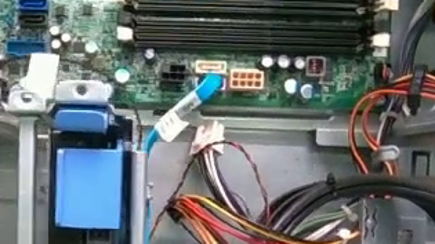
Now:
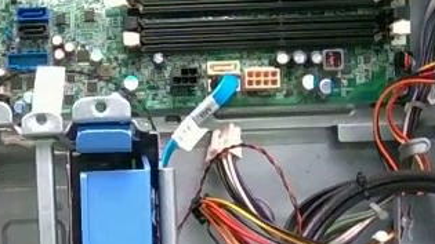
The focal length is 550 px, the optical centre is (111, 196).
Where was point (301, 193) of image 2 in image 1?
[275, 191]
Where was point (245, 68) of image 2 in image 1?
[231, 68]
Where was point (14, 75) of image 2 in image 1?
[11, 60]
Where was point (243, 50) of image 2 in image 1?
[231, 52]
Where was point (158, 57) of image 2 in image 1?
[149, 52]
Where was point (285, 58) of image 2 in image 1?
[269, 62]
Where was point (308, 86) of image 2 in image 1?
[290, 90]
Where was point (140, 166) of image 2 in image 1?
[114, 147]
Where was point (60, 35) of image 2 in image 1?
[58, 25]
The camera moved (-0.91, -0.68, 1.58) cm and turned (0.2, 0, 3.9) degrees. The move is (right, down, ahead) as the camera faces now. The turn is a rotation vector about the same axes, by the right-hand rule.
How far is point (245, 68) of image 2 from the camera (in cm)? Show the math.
In image 1: (231, 68)
Lens distortion: small
Corrected for the turn = (231, 68) rotated by (-0.2, 0, -3.9) degrees = (222, 62)
Parallax in x = 222 - 245 = -23 px
Pixels from centre = 222 - 111 = 111 px
Depth = (focal length * move right - pixels from centre * move ahead) / parallax = (550 * (-0.91) - 111 * 1.58) / (-23) = (-500.5 - 175.38) / (-23) = -675.88 / (-23) = 29.4 cm
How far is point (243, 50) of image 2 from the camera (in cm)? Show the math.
In image 1: (231, 52)
Lens distortion: small
Corrected for the turn = (231, 52) rotated by (-0.2, 0, -3.9) degrees = (221, 46)
Parallax in x = 221 - 243 = -22 px
Pixels from centre = 221 - 111 = 110 px
Depth = (focal length * move right - pixels from centre * move ahead) / parallax = (550 * (-0.91) - 110 * 1.58) / (-22) = (-500.5 - 173.8) / (-22) = -674.3 / (-22) = 30.6 cm
